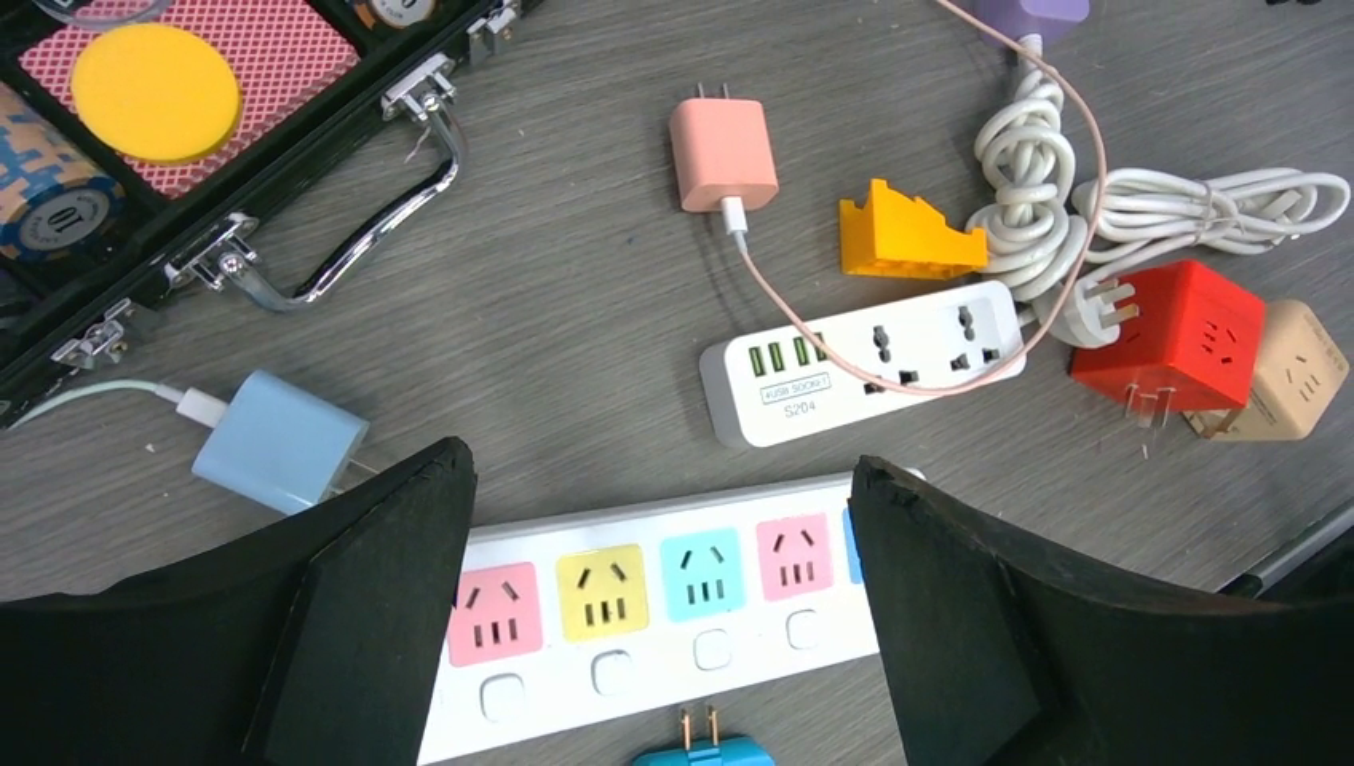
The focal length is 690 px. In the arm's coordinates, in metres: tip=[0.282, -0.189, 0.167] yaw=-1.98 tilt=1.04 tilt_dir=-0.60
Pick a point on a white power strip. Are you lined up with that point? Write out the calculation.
White power strip: pixel (641, 607)
Where the gripper would land if it went straight down: (559, 474)
Gap right in the picture ~ 0.029 m
Gap up in the picture ~ -0.053 m
Picture right, in the arm's axes = (cos(yaw), sin(yaw)) = (cos(-1.98), sin(-1.98)) = (-0.398, -0.917)
Picture up, in the arm's axes = (-sin(yaw), cos(yaw)) = (0.917, -0.398)
Move = gap right * picture right + gap up * picture up = 0.029 * (-0.398, -0.917) + (-0.053) * (0.917, -0.398) = (-0.060, -0.005) m
New position = tip + move = (0.282, -0.189) + (-0.060, -0.005) = (0.222, -0.194) m
Length of the move = sqrt((-0.060)**2 + (-0.005)**2) = 0.060 m
Lined up (within 0.02 m)? 0.060 >= 0.02, so no
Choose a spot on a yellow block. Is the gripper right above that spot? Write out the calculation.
Yellow block: pixel (899, 243)
Where the gripper would land if it went straight down: (559, 474)
Gap right in the picture ~ 0.151 m
Gap up in the picture ~ 0.107 m
Picture right, in the arm's axes = (cos(yaw), sin(yaw)) = (cos(-1.98), sin(-1.98)) = (-0.398, -0.917)
Picture up, in the arm's axes = (-sin(yaw), cos(yaw)) = (0.917, -0.398)
Move = gap right * picture right + gap up * picture up = 0.151 * (-0.398, -0.917) + 0.107 * (0.917, -0.398) = (0.038, -0.181) m
New position = tip + move = (0.282, -0.189) + (0.038, -0.181) = (0.320, -0.370) m
Length of the move = sqrt(0.038**2 + (-0.181)**2) = 0.185 m
Lined up (within 0.02 m)? 0.185 >= 0.02, so no
